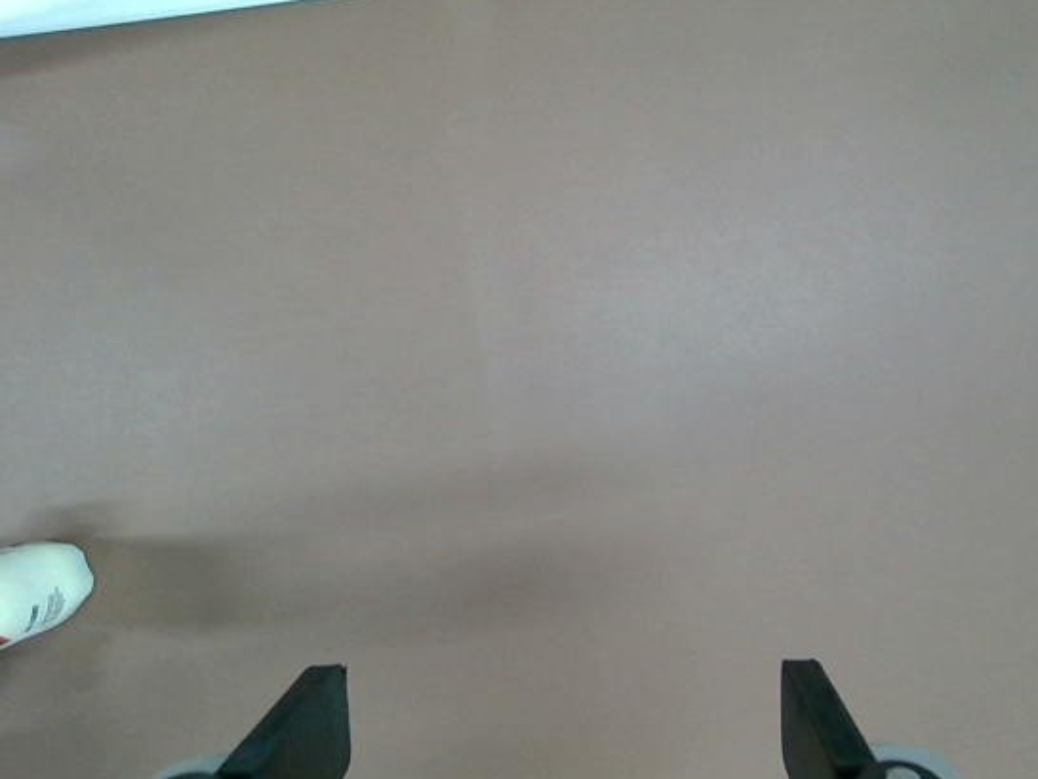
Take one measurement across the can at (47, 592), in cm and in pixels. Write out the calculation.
Physical span: about 7.0 cm
Endpoints: (47, 541), (47, 631)
Span in pixels = 631 - 541 = 90 px
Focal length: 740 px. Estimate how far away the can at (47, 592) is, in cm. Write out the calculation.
Distance = focal length * physical span / span in pixels = 740 * 7.0 / 90 = 57.6 cm
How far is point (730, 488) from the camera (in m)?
0.624
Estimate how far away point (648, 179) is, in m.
0.609
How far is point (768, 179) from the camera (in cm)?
60.9
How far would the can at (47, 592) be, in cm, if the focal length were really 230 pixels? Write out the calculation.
Distance = focal length * physical span / span in pixels = 230 * 7.0 / 90 = 17.9 cm
